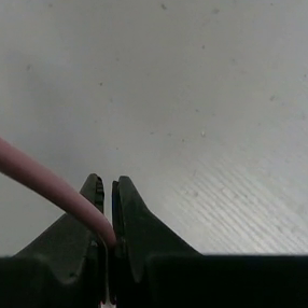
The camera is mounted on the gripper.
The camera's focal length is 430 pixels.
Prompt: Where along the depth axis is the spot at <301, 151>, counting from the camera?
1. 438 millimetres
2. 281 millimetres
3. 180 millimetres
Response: 2

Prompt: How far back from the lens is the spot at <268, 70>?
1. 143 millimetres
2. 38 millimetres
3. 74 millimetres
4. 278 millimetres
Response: 4

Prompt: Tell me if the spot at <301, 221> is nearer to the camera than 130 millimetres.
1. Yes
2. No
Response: 2

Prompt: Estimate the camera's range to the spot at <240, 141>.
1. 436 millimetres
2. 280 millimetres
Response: 2

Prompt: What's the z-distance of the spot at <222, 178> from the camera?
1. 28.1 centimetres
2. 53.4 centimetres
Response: 1

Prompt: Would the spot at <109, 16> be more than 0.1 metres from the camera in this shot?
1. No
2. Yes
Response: 2

